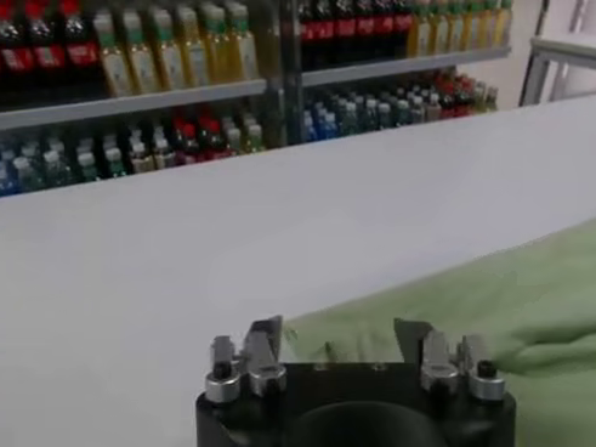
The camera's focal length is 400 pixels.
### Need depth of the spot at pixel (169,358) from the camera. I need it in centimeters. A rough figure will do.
30 cm

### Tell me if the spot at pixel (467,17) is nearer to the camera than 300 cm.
Yes

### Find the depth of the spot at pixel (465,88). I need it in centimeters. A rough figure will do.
151 cm

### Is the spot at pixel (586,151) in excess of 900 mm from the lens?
No

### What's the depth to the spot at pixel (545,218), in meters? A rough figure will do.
0.42 m

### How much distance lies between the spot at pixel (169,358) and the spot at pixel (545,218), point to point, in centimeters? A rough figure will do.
40 cm

